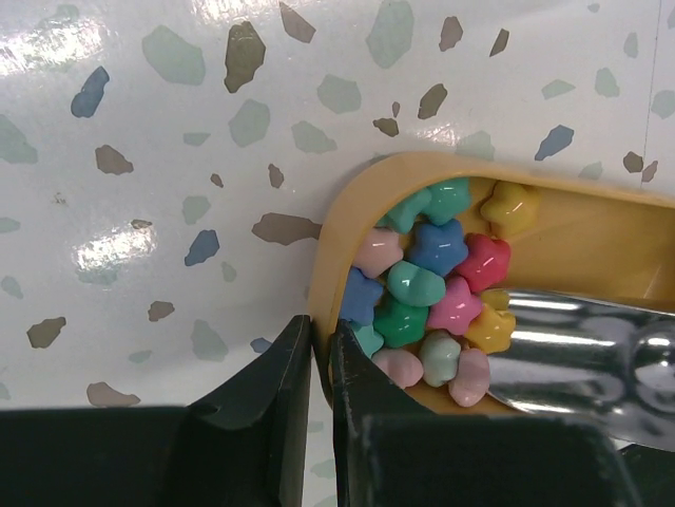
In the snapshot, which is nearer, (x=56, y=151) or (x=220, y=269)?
(x=56, y=151)

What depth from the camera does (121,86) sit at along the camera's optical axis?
0.398 ft

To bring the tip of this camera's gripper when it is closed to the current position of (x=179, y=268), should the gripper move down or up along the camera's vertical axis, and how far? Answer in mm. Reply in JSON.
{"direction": "up", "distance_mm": 20}

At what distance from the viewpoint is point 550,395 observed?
173 millimetres

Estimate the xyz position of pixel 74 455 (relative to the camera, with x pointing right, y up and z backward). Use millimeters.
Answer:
(-21, -16, -32)

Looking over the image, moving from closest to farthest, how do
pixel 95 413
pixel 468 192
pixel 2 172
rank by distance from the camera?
pixel 95 413 → pixel 2 172 → pixel 468 192

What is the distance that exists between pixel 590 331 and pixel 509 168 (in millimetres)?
77

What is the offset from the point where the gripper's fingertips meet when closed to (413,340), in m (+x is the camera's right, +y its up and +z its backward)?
(0.036, -0.009, -0.017)

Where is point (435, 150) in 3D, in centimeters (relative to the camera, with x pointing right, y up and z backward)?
(3.5, 4.1, -15.8)

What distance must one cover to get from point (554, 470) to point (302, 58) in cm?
13.2

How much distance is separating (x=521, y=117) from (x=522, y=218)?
0.131ft

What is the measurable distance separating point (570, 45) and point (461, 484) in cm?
17.7

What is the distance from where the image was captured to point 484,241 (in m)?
0.165

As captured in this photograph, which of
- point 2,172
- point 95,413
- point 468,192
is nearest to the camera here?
point 95,413

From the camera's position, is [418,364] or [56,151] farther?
[418,364]

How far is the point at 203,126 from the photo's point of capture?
0.432 feet

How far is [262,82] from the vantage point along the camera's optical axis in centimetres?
13.2

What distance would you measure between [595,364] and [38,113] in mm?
217

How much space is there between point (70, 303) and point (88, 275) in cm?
1.3

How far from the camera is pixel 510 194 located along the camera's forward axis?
0.160 meters

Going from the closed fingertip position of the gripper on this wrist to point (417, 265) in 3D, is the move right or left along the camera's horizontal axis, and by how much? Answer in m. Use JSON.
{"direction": "right", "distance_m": 0.036}

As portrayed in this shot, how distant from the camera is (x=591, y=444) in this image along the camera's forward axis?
32 mm

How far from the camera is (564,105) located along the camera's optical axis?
16.6 cm

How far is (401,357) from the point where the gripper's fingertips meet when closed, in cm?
3.5

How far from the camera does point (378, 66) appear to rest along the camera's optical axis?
0.139 meters

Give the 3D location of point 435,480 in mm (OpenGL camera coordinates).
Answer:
(8, -20, -37)
